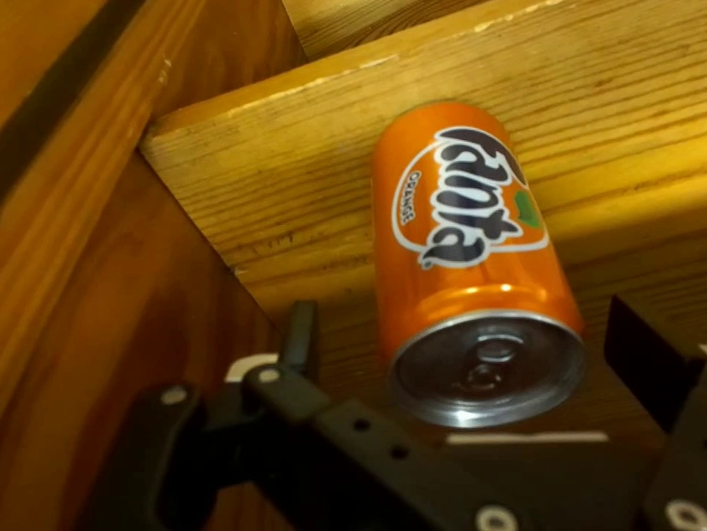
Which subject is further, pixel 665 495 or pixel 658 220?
pixel 658 220

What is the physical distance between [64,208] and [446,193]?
0.109 metres

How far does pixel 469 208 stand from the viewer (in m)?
0.163

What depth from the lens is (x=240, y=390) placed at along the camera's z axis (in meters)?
0.116

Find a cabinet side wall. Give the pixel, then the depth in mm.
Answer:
(166, 294), 192 mm

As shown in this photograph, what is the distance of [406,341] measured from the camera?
0.145 m

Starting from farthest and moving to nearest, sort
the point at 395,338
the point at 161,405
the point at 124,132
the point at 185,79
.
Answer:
the point at 185,79 → the point at 124,132 → the point at 395,338 → the point at 161,405

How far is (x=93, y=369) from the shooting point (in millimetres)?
147

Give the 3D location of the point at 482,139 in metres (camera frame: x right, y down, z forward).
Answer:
(0.045, -0.044, 0.188)

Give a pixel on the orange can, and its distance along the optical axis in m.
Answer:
(467,220), 0.159 m

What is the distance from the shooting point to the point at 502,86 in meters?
0.201

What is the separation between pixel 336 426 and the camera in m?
0.091

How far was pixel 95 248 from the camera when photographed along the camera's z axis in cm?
15.7

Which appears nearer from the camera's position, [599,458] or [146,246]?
[599,458]

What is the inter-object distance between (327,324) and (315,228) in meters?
0.063

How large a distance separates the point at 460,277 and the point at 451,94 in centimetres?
8.9

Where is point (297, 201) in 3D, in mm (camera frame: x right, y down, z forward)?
(-24, -27, 231)

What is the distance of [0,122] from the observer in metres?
0.128

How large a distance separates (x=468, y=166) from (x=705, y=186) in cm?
12.7
